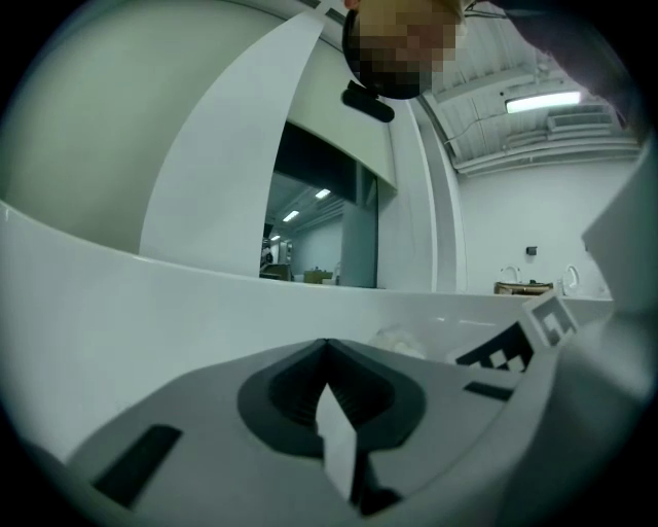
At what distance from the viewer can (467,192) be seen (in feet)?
6.562

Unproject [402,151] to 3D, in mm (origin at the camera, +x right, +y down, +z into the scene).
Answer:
(606, -925, 1068)

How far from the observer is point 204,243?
0.378m

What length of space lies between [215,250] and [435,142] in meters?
2.502

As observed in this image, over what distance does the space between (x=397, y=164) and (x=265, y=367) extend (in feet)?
4.803

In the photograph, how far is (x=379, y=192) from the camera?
46.01 inches

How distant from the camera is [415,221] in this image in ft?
3.179

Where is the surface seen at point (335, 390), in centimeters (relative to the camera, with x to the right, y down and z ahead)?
(0.4, 8.8, 8.9)

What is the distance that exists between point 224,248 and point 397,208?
1.102 metres

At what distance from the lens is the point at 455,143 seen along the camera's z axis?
152.7 cm

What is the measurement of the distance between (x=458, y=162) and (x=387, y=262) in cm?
235.0

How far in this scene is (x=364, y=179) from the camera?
105.0 cm

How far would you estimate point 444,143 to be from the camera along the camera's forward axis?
151.3 cm

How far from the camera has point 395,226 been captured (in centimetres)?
106.1

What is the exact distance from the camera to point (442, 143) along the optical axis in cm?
156.0

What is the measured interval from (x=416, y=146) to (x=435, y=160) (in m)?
0.894

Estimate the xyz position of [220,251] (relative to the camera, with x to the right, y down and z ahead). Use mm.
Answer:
(-327, -32, 408)
